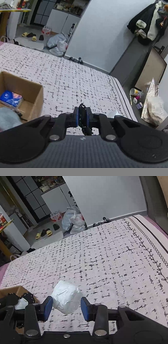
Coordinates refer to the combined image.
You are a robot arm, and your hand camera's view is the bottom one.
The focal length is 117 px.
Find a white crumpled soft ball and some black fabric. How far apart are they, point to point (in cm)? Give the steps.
White crumpled soft ball: at (66, 299), depth ~ 13.1 cm
Black fabric: at (28, 296), depth ~ 20.9 cm
Difference across the image ~ 7.3 cm
Depth difference = 20.9 - 13.1 = 7.8 cm
Total distance = sqrt(difference across the image**2 + depth difference**2) = sqrt(7.3**2 + 7.8**2) = 10.7 cm
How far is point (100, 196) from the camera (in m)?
1.191
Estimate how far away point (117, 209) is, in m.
1.270
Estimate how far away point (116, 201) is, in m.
1.189
